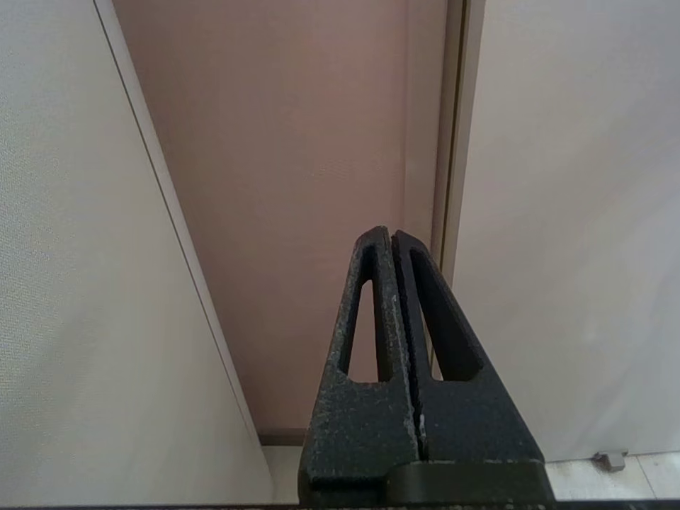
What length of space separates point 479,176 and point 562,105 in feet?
0.332

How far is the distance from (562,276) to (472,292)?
111 millimetres

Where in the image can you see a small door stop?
[610, 460]

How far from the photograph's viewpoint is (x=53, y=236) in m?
0.356

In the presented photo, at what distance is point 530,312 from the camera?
59.7 cm

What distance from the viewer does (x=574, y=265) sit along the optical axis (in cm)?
55.1

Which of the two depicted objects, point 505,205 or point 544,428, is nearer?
point 505,205

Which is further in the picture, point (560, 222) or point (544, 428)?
point (544, 428)

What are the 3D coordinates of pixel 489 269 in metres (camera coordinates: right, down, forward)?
(0.181, 0.018, 0.556)

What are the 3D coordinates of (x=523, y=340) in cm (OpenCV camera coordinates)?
(25.3, 11.9, 62.9)

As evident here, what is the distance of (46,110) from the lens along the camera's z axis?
360 mm

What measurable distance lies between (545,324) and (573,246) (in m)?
0.128

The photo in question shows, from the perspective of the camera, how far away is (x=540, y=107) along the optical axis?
17.16 inches

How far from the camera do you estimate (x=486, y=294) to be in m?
0.582

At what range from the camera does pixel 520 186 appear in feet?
1.604

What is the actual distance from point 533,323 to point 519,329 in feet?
0.066

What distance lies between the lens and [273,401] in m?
0.923
